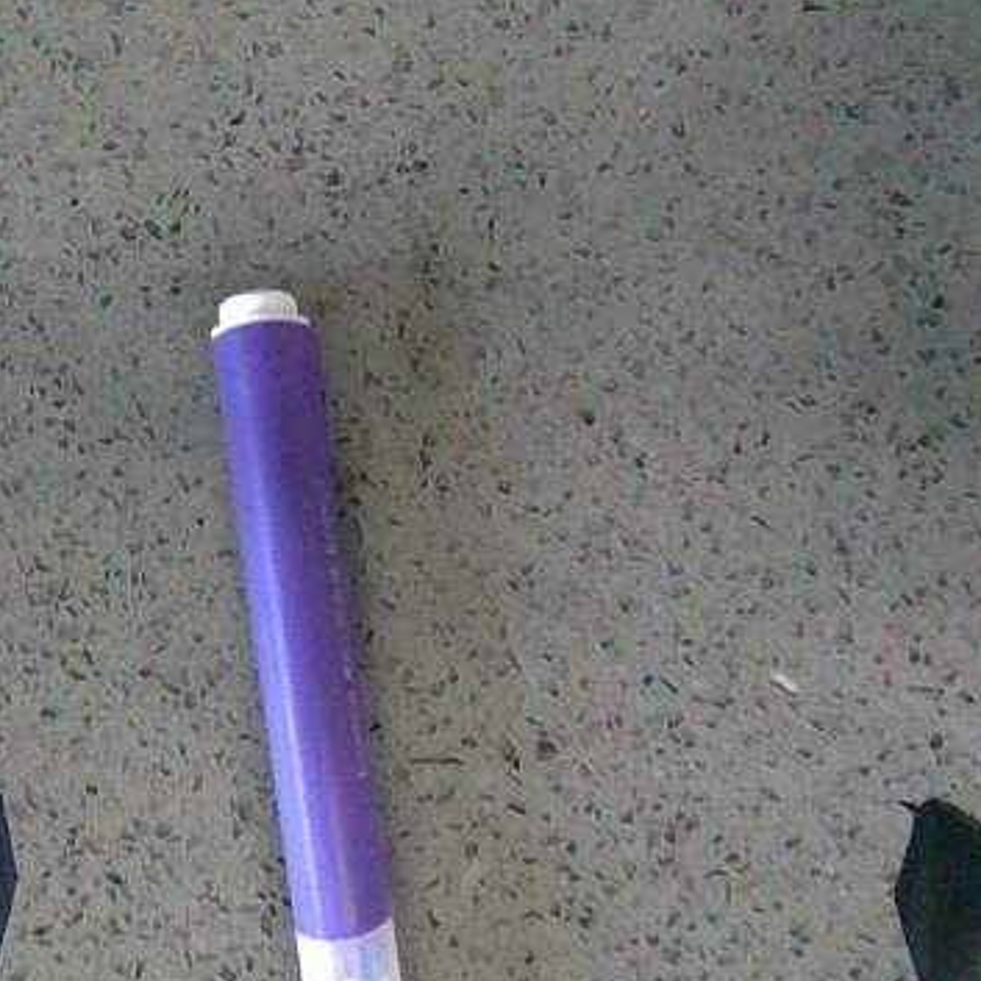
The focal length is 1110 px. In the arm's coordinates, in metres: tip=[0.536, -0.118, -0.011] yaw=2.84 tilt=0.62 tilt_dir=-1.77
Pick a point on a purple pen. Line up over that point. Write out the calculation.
Purple pen: pixel (265, 343)
Going straight down, the gripper lands at: (430, 792)
Error right in the picture ~ -0.026 m
Error up in the picture ~ 0.066 m
Picture right, in the arm's axes = (cos(yaw), sin(yaw)) = (cos(2.84), sin(2.84)) = (-0.955, 0.297)
Picture up, in the arm's axes = (-sin(yaw), cos(yaw)) = (-0.297, -0.955)
Move = error right * picture right + error up * picture up = -0.026 * (-0.955, 0.297) + 0.066 * (-0.297, -0.955) = (0.005, -0.071) m
Goal = tip + move = (0.536, -0.118) + (0.005, -0.071) = (0.541, -0.189) m
Length of the move = sqrt(0.005**2 + (-0.071)**2) = 0.071 m
Lined up to begin with (within 0.02 m)? 0.071 >= 0.02, so no
